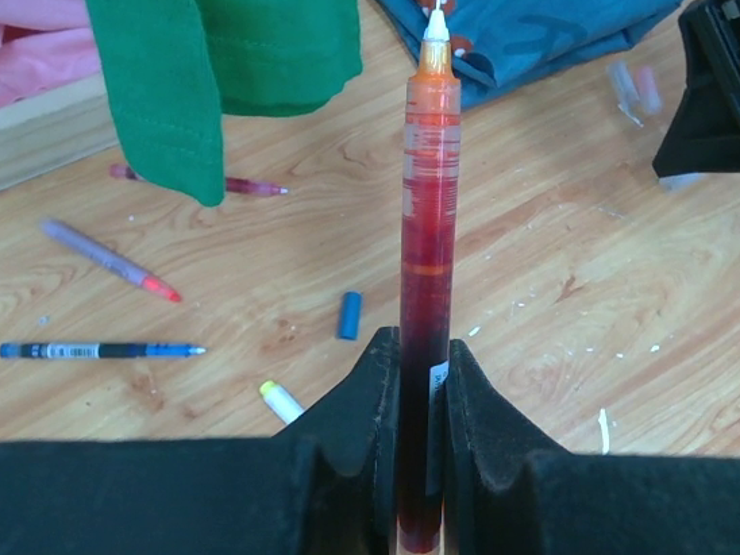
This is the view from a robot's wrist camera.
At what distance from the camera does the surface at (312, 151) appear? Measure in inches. That's 16.8 inches.
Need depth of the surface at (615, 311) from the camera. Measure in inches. Depth: 15.3 inches.
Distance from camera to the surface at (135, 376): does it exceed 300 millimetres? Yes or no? Yes
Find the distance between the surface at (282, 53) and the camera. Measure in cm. Roughly 18.8 centimetres.
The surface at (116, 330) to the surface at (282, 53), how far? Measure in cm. approx 25.8 centimetres
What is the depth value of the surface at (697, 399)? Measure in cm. 36.9 centimetres from the camera.
